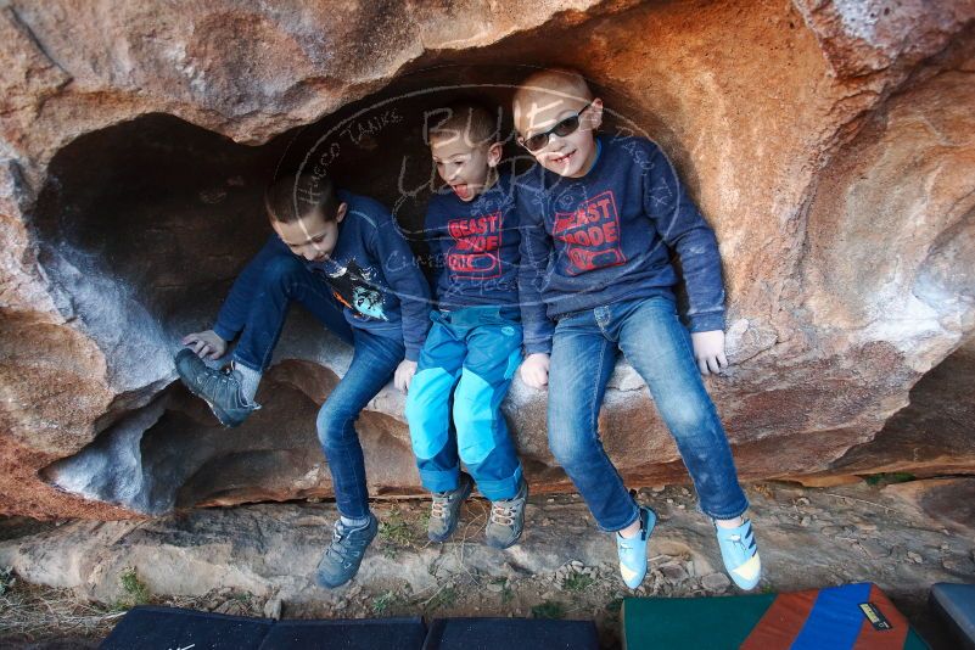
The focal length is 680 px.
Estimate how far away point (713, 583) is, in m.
2.191
